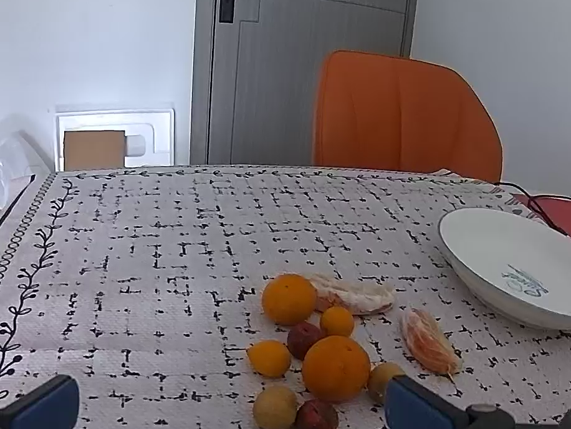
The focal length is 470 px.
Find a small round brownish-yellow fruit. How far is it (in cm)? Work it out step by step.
Pixel: (275, 408)
Edge pixels: (253, 409), (297, 409)
Size in pixels = 297 - 253 = 44 px
True size ≈ 2.4 cm
Distance = focal length × true size / size in pixels = 470 × 2.4 / 44 = 25.6 cm
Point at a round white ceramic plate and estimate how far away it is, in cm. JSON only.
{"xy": [517, 265], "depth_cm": 43.1}
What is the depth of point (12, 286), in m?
0.350
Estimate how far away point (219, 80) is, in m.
1.673
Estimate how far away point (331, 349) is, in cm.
26.8
